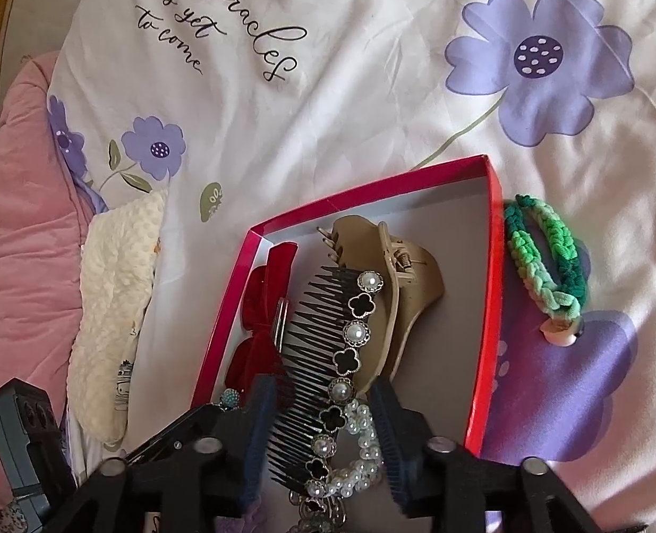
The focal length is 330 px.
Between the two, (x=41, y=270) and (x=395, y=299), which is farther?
(x=41, y=270)

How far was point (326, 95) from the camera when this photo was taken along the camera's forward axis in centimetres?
28.1

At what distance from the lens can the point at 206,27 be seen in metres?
0.303

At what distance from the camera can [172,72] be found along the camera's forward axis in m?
0.365

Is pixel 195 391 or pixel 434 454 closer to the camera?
pixel 434 454

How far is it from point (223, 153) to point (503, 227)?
0.362 metres

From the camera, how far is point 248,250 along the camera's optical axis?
0.282m

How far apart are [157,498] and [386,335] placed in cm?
11.1

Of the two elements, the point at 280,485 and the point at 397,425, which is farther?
the point at 280,485

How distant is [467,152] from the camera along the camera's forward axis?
7.62 inches

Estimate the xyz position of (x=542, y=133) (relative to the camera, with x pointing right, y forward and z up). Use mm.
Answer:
(137, 165, 89)

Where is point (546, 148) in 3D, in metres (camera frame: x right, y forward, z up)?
(0.135, 0.160, 0.076)

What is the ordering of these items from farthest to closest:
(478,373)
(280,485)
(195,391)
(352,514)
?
1. (195,391)
2. (280,485)
3. (352,514)
4. (478,373)

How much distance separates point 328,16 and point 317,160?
17.2cm

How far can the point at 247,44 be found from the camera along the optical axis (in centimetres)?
31.5

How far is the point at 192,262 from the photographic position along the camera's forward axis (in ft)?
1.297

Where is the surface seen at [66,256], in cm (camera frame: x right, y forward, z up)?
(-54.5, 52.4, 3.6)

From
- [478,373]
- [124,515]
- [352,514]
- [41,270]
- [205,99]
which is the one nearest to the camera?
[124,515]

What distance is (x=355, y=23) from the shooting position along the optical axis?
0.257 m

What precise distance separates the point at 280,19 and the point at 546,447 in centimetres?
41.5

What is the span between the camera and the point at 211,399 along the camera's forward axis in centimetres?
23.6

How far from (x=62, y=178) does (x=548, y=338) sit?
2.648 ft

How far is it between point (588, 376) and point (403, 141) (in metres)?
0.188
